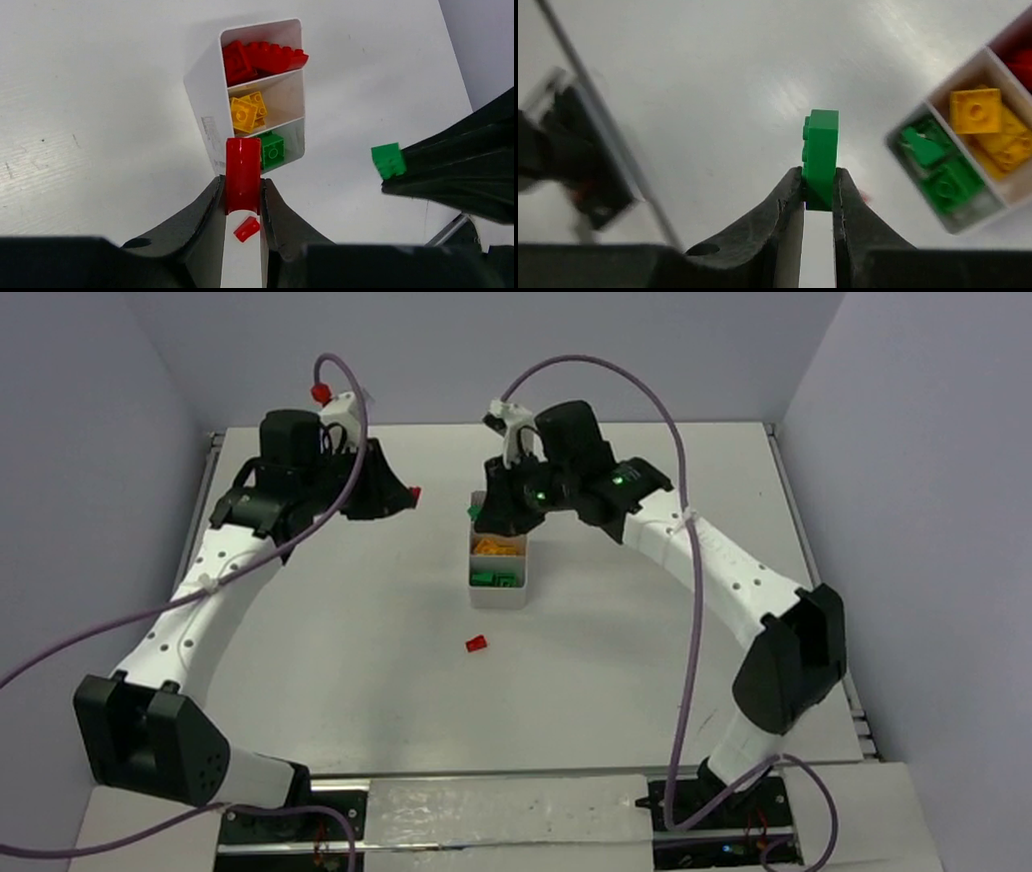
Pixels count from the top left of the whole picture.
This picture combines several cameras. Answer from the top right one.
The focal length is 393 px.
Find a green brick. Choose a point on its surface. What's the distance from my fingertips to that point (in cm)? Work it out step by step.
Where the fingertips would meet: at (819, 177), depth: about 14.9 cm
Green brick: at (822, 142), depth: about 12.9 cm
Ahead = object depth - fingertip depth = 12.9 - 14.9 = -2.0 cm
Right of the fingertips: about 0.2 cm
Down from the fingertips: about -1.4 cm
Total distance = sqrt(ahead^2 + right^2 + down^2) = sqrt((-2.0)^2 + 0.2^2 + (-1.4)^2) = 2.4 cm
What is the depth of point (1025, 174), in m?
0.288
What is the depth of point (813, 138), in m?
0.129
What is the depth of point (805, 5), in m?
0.423
